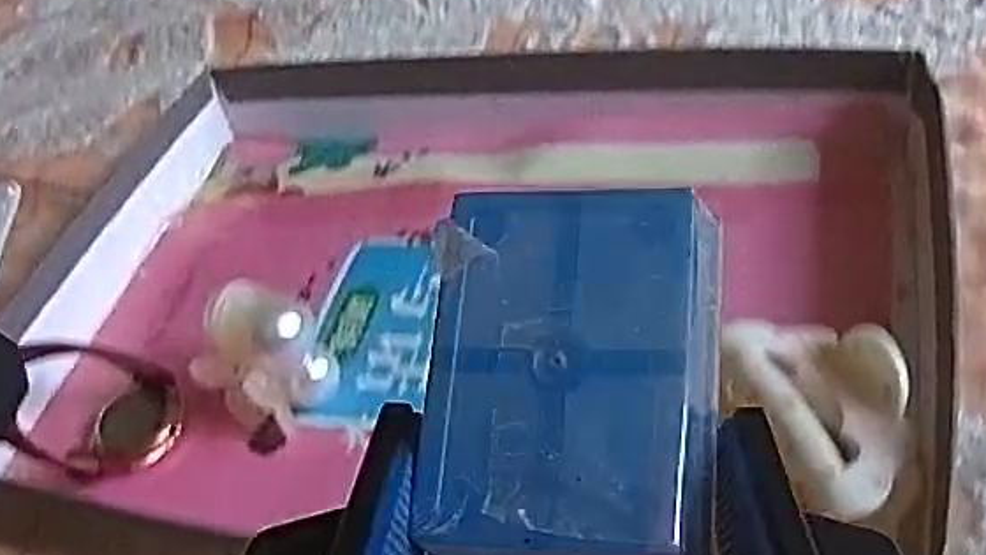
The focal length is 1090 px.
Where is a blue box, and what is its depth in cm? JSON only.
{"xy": [576, 316], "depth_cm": 11.2}
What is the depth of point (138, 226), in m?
0.408
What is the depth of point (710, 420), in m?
0.109
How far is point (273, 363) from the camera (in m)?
0.309
